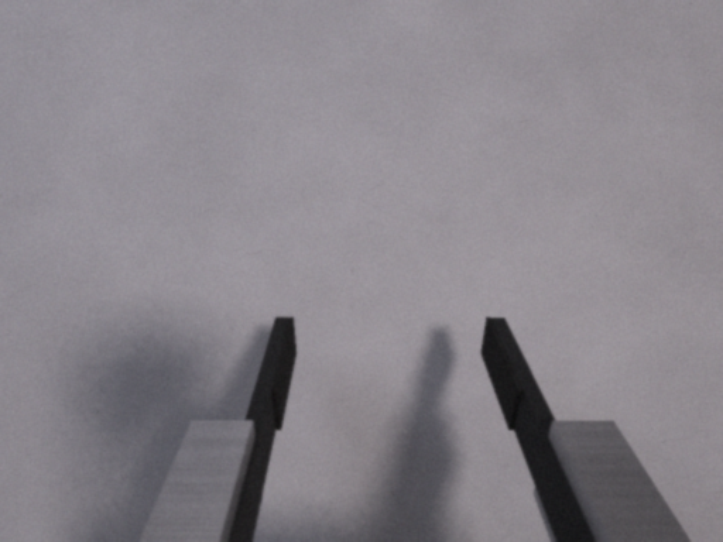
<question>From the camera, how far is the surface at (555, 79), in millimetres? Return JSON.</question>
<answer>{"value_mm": 229}</answer>
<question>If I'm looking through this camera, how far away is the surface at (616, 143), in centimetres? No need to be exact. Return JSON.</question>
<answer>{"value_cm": 22}</answer>
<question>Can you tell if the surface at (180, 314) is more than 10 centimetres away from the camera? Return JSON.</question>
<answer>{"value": true}</answer>
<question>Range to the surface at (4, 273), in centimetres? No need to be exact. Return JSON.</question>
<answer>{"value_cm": 19}</answer>
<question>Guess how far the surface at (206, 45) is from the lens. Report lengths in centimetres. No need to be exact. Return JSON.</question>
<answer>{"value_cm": 22}</answer>
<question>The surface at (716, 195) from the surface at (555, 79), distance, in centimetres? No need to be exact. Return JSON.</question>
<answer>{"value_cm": 10}</answer>
